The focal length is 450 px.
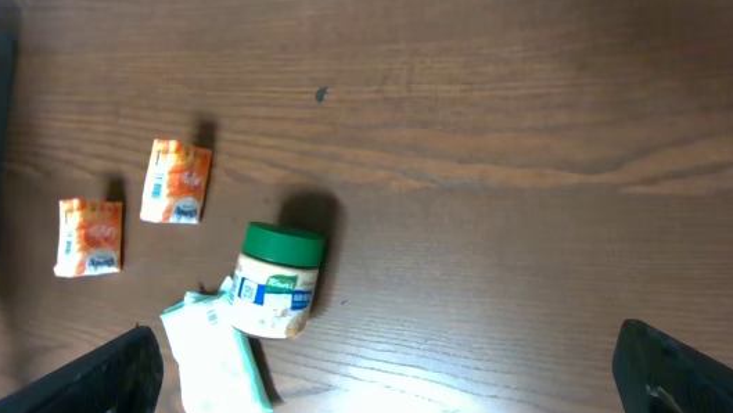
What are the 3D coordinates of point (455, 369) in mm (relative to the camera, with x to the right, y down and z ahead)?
(73, 133, 367)

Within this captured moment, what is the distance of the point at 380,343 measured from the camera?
0.388 meters

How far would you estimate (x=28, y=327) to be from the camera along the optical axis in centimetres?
51.3

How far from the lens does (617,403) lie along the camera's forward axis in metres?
0.329

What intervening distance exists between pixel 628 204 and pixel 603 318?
0.289ft

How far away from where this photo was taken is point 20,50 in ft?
1.785

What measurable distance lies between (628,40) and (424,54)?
161mm

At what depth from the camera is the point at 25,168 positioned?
1.737 feet

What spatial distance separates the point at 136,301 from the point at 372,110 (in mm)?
312

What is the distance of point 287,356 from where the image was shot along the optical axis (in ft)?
1.359

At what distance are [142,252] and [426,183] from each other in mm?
304

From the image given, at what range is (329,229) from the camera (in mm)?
408

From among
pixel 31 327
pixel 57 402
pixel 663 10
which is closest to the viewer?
pixel 57 402

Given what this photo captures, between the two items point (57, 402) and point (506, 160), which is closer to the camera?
point (57, 402)

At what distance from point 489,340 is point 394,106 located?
0.213 m

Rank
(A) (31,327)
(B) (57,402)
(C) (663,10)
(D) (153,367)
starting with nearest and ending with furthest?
(B) (57,402) < (D) (153,367) < (C) (663,10) < (A) (31,327)

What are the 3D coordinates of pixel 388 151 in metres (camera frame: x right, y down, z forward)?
(0.020, -0.048, 0.395)

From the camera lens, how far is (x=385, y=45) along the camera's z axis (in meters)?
0.401

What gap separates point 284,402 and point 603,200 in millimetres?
323

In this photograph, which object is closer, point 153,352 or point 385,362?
point 153,352

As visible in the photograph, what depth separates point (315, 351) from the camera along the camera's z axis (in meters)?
0.406

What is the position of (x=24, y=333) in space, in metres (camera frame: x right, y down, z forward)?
(-0.385, 0.143, 0.515)

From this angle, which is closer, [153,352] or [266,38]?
[153,352]
